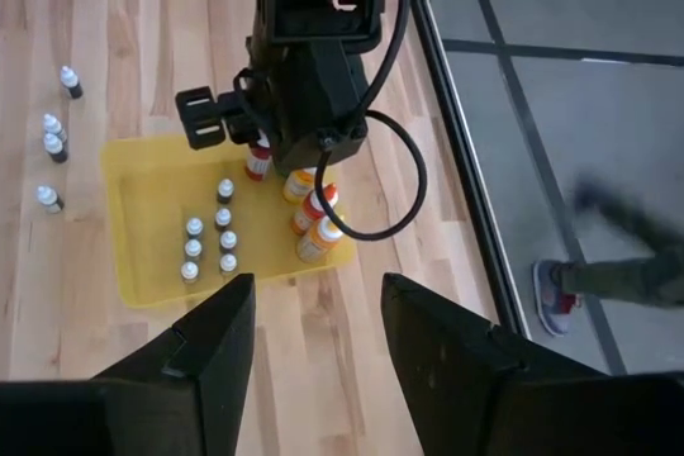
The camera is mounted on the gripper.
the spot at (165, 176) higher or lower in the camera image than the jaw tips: higher
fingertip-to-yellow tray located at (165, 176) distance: 447 mm
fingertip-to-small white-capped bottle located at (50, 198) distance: 434 mm
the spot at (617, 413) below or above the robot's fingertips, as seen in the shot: below
